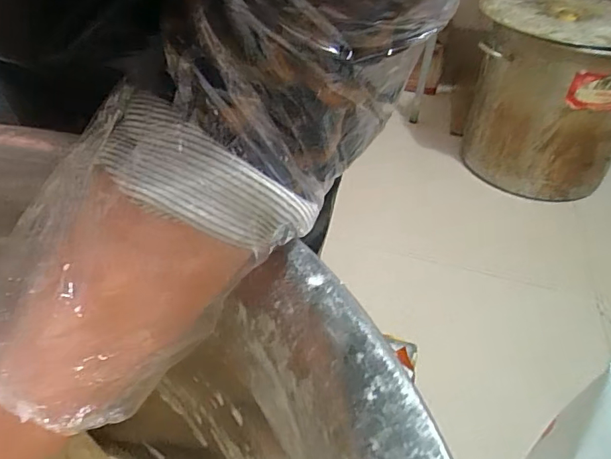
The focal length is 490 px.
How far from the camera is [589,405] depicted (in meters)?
0.365

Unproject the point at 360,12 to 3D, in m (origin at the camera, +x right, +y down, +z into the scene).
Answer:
(0.020, -0.077, 0.173)

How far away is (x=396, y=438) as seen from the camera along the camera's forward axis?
177mm

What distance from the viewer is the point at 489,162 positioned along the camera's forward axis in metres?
1.620

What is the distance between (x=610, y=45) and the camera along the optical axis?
1383 millimetres

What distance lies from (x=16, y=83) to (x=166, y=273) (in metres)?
0.362

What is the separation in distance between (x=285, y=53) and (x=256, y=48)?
0.46 inches

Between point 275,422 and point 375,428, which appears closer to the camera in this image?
point 375,428

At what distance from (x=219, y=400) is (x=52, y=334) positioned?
0.152m

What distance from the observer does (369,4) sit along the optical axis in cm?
17.3

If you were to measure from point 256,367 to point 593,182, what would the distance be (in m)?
1.608

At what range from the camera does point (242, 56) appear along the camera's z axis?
18.1cm

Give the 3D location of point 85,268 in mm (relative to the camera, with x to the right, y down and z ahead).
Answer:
(-89, 16, 196)

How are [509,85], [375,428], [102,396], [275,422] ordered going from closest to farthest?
[375,428] < [102,396] < [275,422] < [509,85]

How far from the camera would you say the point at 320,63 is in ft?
0.584

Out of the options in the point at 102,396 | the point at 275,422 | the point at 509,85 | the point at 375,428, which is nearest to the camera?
the point at 375,428

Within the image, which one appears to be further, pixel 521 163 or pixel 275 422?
pixel 521 163

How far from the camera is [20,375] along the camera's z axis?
0.640 ft

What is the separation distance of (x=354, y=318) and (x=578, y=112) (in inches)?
60.10

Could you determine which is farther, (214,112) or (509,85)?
(509,85)

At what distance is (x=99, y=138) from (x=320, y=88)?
0.097m

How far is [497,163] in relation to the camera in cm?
161.3

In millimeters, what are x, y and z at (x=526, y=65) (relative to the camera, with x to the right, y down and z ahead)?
(683, -507, 1519)
